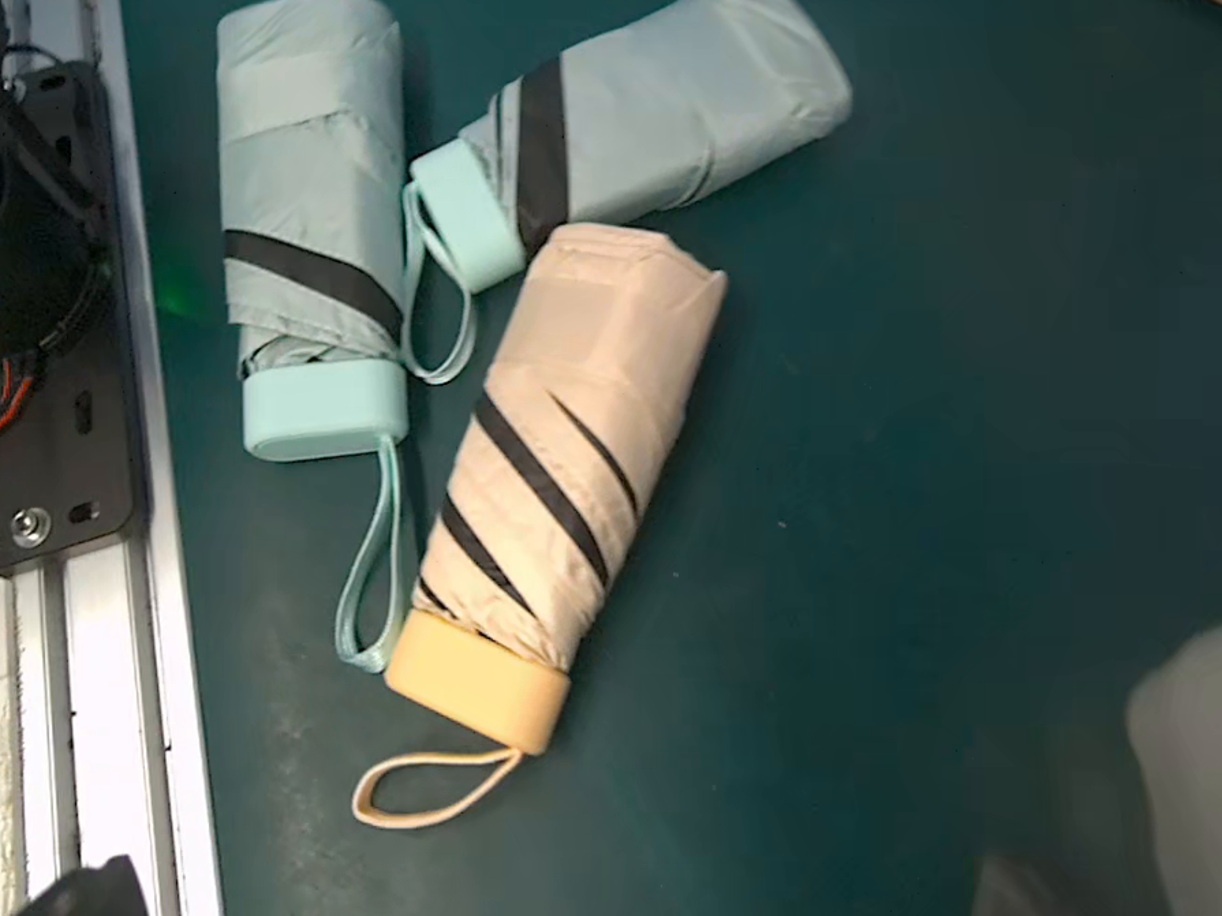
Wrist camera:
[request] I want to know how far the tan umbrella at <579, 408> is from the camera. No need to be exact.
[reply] Estimated at 29 cm.
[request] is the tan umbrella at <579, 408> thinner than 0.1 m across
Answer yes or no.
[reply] yes
